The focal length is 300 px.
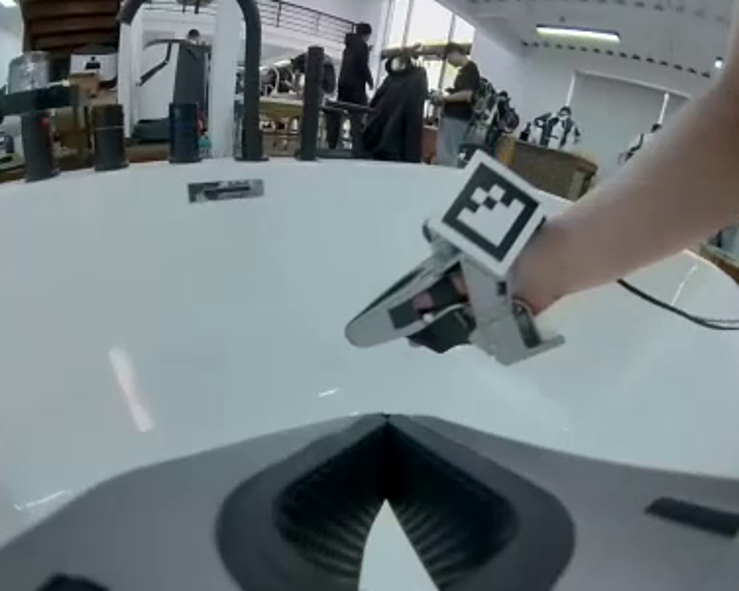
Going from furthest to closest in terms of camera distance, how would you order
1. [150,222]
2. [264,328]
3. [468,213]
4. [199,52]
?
[199,52], [264,328], [150,222], [468,213]

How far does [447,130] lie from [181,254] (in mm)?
2795

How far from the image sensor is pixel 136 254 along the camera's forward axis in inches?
13.13

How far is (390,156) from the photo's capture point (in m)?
1.366

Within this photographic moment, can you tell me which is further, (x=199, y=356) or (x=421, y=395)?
(x=421, y=395)

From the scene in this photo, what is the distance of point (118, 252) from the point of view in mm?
319

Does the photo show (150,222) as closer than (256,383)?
Yes

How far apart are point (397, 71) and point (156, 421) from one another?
5.422 ft

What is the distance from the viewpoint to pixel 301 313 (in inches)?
19.82

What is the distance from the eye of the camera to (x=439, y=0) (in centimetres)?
263.8

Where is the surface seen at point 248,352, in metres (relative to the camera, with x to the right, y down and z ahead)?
(-0.193, 0.092, 0.461)

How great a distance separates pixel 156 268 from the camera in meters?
0.353

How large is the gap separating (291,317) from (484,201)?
1.253 feet

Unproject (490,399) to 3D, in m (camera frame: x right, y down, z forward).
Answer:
(0.273, 0.242, 0.637)

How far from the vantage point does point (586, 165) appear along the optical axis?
1.340 m

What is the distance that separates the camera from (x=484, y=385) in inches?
25.47

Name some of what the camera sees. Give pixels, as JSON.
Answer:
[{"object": "small overflow plate", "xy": [227, 191]}, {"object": "black arched faucet", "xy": [250, 67]}]

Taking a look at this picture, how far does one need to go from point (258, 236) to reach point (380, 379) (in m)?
0.374
